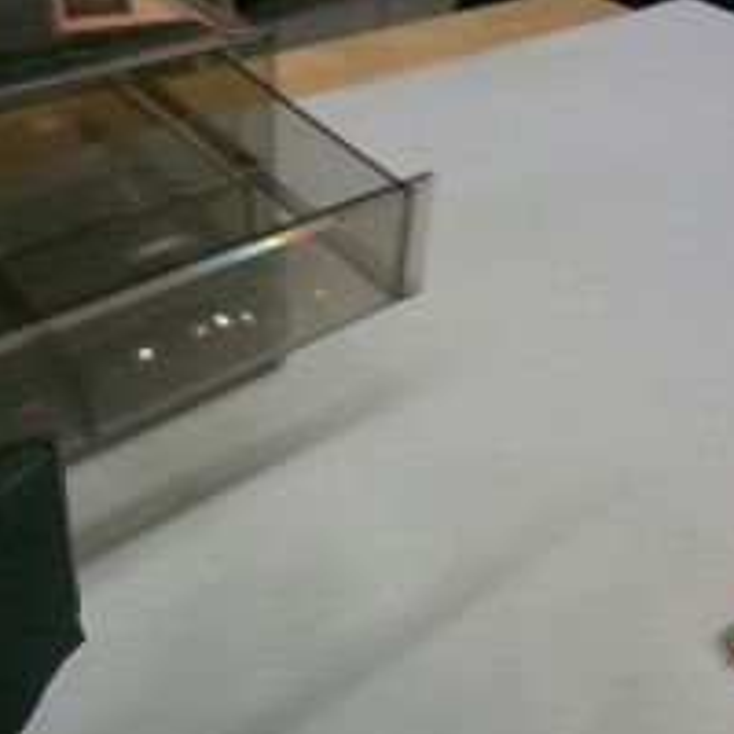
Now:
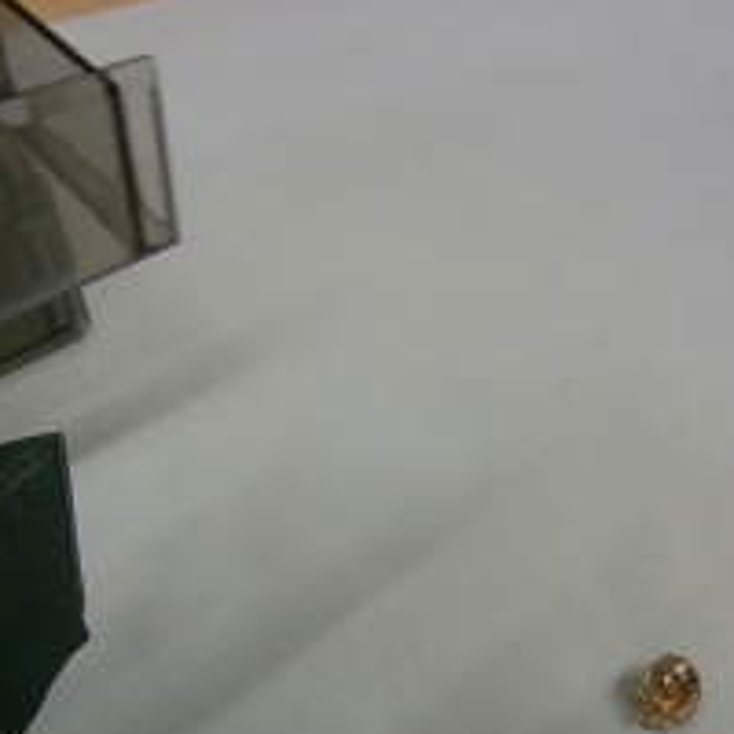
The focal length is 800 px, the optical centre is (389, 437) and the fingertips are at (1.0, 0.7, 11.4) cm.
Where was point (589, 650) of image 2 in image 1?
[693, 612]
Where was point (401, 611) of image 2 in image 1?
[541, 581]
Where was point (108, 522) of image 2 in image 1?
[298, 515]
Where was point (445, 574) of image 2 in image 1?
[575, 555]
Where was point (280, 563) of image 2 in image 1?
[441, 545]
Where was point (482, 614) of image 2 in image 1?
[607, 584]
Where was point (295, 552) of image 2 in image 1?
[453, 537]
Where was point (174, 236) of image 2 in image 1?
[414, 289]
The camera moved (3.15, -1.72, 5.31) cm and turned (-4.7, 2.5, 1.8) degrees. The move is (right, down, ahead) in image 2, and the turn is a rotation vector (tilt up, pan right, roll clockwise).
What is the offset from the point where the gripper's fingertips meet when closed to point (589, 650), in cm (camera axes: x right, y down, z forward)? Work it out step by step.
Same point in image 1: (693, 612)
Lens distortion: small
With the camera's turn undone = (693, 612) rotated by (4.7, -2.5, -1.8) degrees = (654, 533)
Disparity in y = 533 - 650 = -117 px
Pixels from centre = 533 - 437 = 96 px
Depth = (focal length × move down - pixels from centre × move ahead) / disparity = (800 × (-1.72) - 96 × 5.31) / (-117) = (-1376 - 509.76) / (-117) = -1885.76 / (-117) = 16.1 cm
Right of the camera = (x - centre x) × depth / focal length = (589 - 389) × 16.1 / 800 = 4.0 cm
Down from the camera = (y - centre y) × depth / focal length = (650 - 437) × 16.1 / 800 = 4.3 cm
From the fingertips = (right, down, depth) - fingertips = (4.0, 4.3, 16.1) - (1.0, 0.7, 11.4) = (3.0, 3.6, 4.7) cm
Is that point where the fingertips would close? no
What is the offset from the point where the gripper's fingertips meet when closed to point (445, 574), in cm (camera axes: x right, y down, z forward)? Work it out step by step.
Same point in image 1: (575, 555)
Lens distortion: small
With the camera's turn undone = (575, 555) rotated by (4.7, -2.5, -1.8) degrees = (540, 483)
Disparity in x = 540 - 445 = 95 px
Pixels from centre = 540 - 389 = 151 px
Depth = (focal length × move right - pixels from centre × move ahead) / disparity = (800 × 3.15 - 151 × 5.31) / 95 = (2520 - 801.81) / 95 = 1718.19 / 95 = 18.1 cm
Right of the camera = (x - centre x) × depth / focal length = (445 - 389) × 18.1 / 800 = 1.3 cm
Down from the camera = (y - centre y) × depth / focal length = (574 - 437) × 18.1 / 800 = 3.1 cm
From the fingertips = (right, down, depth) - fingertips = (1.3, 3.1, 18.1) - (1.0, 0.7, 11.4) = (0.3, 2.4, 6.7) cm
Is that point where the fingertips would close? no
